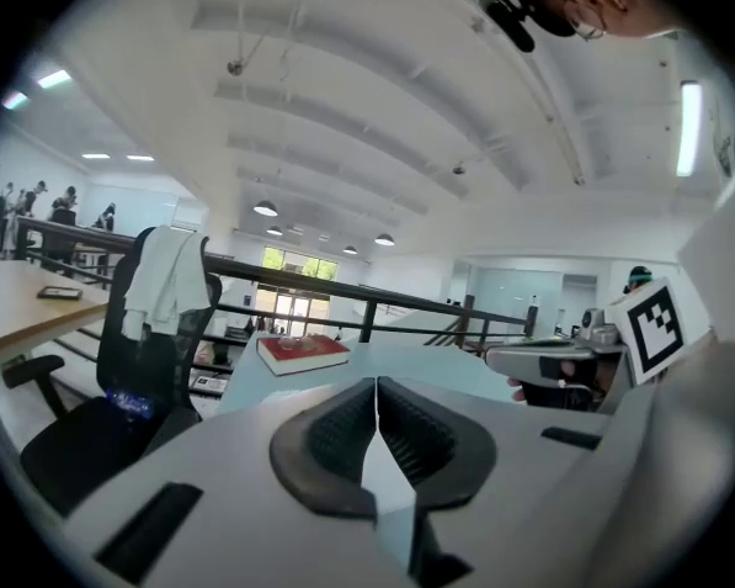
> Compute the depth of the spot at pixel (x=336, y=158) in camera coordinates. No need to be exact.
Approx. 3.7 m.
> Can the camera see the red book right now?
Yes.
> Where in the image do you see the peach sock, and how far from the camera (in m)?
I don't see a peach sock.
> which is nearer, the spot at pixel (x=297, y=151) or the spot at pixel (x=506, y=171)
The spot at pixel (x=506, y=171).
